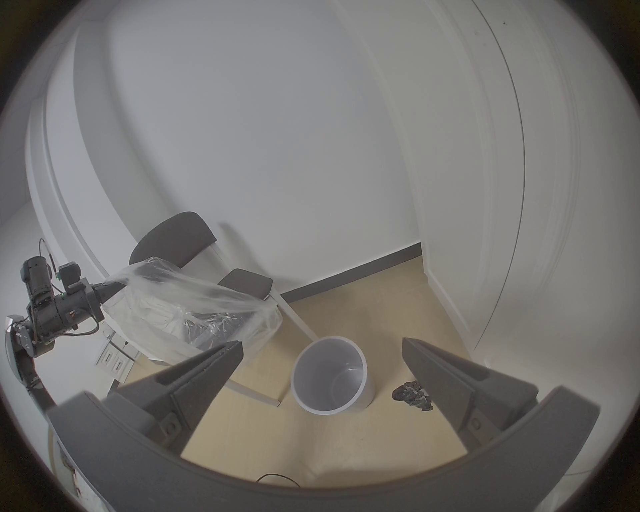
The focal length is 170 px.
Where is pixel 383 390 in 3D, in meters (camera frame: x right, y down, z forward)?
(0.228, 0.471, 0.496)

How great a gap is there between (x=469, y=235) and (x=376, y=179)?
504mm

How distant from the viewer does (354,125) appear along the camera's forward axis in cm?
57.3

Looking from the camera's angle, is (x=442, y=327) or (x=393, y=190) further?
(x=393, y=190)

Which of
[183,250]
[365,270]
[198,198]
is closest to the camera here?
[183,250]

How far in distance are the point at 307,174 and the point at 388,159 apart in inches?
13.95

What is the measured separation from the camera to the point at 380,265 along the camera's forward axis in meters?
0.945

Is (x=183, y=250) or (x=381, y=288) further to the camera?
(x=381, y=288)

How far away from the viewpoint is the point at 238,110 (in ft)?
1.716

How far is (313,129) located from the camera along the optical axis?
1.916 feet

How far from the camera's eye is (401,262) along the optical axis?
93.7cm

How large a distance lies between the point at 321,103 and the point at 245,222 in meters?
0.625

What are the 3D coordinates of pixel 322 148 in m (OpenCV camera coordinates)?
(0.013, -0.439, 0.628)

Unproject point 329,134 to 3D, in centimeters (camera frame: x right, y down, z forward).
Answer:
(4.1, -48.6, 59.6)

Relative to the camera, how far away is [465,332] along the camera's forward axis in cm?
42.0

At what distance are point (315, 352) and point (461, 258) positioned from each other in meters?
0.508

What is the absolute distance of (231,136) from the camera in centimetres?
58.1

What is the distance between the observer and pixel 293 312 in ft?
2.059

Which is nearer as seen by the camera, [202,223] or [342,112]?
[342,112]

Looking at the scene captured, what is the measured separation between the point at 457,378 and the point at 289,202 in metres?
0.789

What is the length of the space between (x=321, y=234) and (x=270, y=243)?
0.269m

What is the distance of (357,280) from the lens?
1.001m

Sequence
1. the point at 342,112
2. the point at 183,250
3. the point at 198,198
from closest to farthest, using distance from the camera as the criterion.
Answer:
1. the point at 342,112
2. the point at 183,250
3. the point at 198,198
